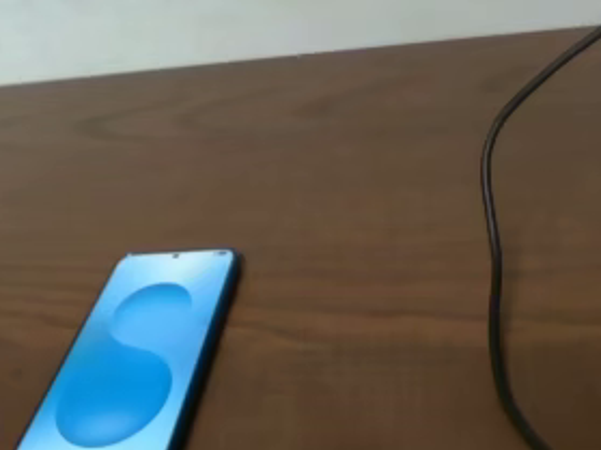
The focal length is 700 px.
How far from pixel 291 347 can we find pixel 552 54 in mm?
338

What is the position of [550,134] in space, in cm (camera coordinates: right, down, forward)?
(16.0, -5.8, 44.6)

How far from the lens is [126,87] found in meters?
0.627

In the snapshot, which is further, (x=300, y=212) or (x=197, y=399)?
(x=300, y=212)

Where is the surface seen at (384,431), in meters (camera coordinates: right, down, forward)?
(0.034, 0.084, 0.294)

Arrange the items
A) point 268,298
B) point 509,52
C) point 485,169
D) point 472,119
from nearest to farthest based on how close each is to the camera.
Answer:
1. point 268,298
2. point 485,169
3. point 472,119
4. point 509,52

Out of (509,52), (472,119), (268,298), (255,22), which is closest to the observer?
(268,298)

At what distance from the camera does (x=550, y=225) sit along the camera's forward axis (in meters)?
0.377

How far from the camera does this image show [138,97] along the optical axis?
605 millimetres

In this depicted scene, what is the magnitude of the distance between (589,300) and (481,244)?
0.208ft

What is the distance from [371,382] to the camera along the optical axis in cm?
31.5

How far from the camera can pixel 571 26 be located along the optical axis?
55.6 centimetres

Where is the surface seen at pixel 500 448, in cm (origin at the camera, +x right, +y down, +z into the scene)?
(7.7, 8.6, 27.9)

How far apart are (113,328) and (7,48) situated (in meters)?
0.416

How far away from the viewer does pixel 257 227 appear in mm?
422

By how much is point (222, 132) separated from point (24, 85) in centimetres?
27.0

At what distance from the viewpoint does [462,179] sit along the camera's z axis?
1.393 ft

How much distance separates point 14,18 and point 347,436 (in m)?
0.527

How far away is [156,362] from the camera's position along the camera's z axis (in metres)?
0.336

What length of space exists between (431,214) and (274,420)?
15.7 centimetres

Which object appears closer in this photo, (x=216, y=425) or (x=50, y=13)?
(x=216, y=425)

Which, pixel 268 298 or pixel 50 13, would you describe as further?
pixel 50 13

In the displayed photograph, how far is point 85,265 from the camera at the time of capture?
42.1 cm
